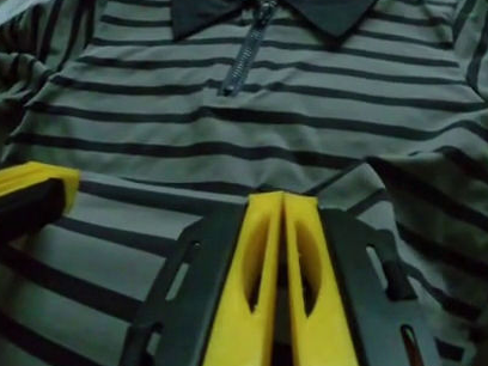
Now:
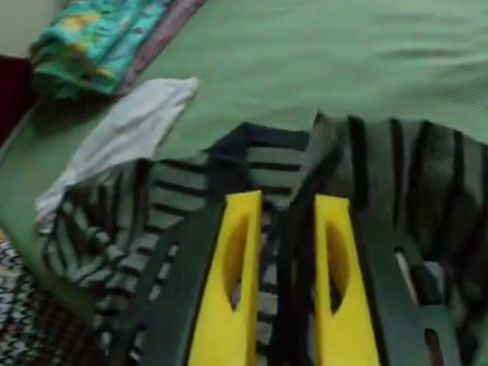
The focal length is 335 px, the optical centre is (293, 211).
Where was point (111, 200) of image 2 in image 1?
[46, 21]
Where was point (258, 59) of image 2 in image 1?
out of view
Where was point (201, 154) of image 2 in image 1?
out of view
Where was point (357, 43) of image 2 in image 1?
out of view
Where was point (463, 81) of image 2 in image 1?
out of view
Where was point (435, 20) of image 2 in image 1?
out of view
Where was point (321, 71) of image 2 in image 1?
out of view
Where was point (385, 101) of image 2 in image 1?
out of view
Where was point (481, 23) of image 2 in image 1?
out of view
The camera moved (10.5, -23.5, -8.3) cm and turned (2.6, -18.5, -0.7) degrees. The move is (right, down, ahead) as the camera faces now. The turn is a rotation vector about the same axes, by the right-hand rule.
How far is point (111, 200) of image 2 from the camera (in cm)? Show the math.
Match in image 1: (46, 21)
Lens distortion: too large to triangulate
Estimated depth: about 53.1 cm
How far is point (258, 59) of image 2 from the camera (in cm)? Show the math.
Match in image 1: out of view, so can't triangulate
Estimated depth: about 66.5 cm
